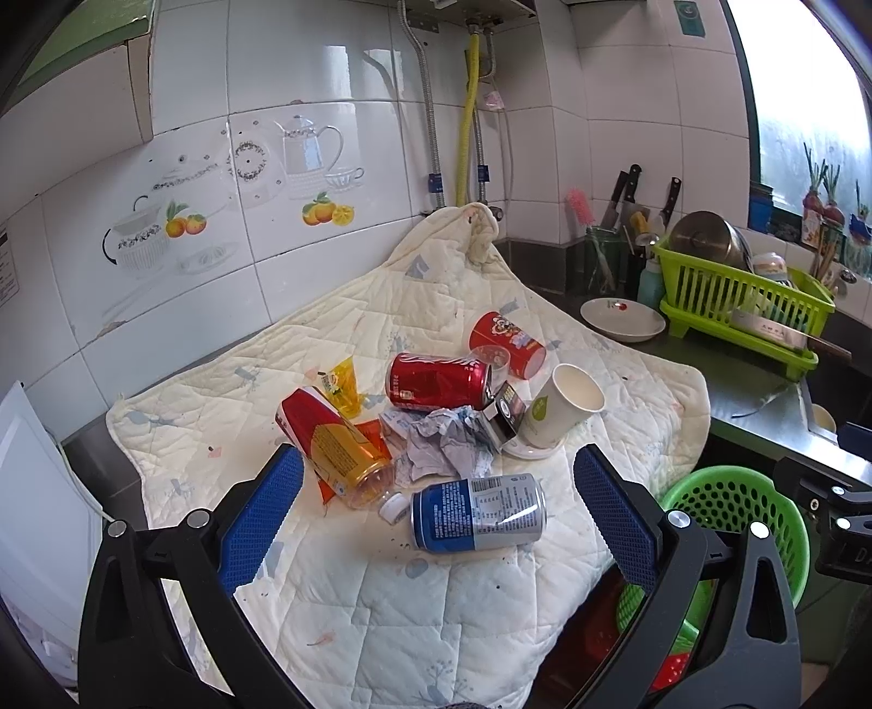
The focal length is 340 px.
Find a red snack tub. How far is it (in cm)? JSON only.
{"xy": [510, 344], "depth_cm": 48.6}
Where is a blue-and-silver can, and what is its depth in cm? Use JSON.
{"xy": [478, 513], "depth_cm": 25.3}
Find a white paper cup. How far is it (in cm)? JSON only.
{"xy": [562, 412], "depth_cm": 32.3}
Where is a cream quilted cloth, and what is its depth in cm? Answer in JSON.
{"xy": [382, 600], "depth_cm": 23.4}
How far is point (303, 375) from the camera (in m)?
0.514
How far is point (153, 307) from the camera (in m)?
0.351
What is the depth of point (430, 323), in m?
0.576
